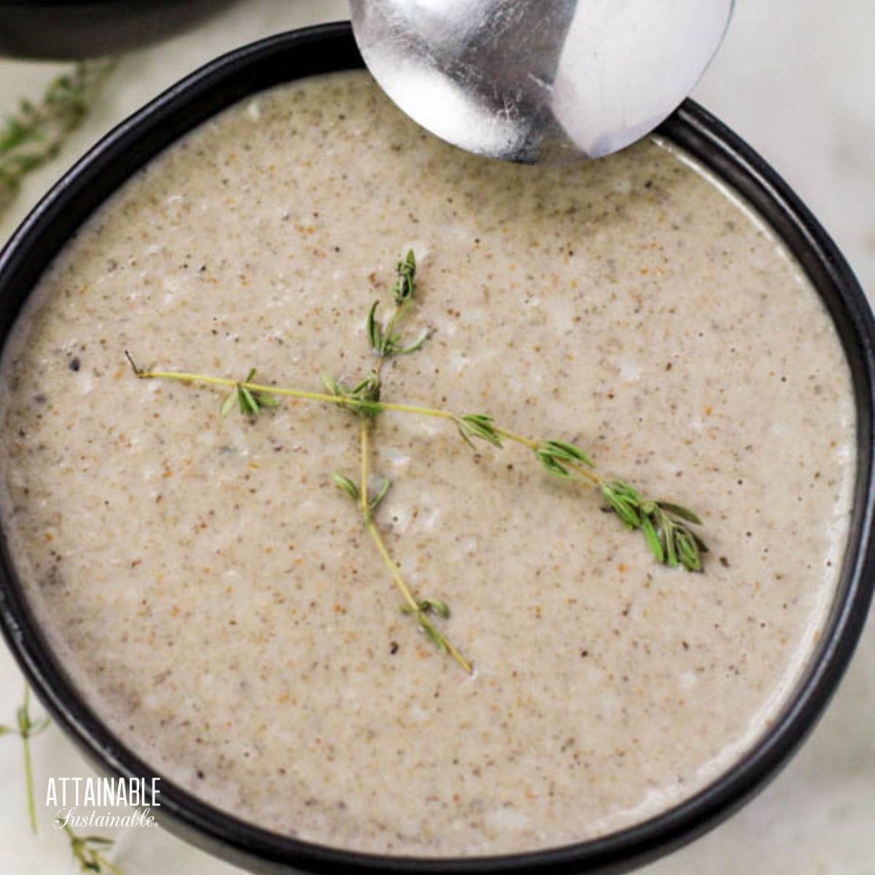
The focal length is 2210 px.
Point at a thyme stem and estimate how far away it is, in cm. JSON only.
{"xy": [28, 761], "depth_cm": 34.6}
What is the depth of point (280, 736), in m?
0.317
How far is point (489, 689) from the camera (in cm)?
31.8
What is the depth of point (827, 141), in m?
0.367
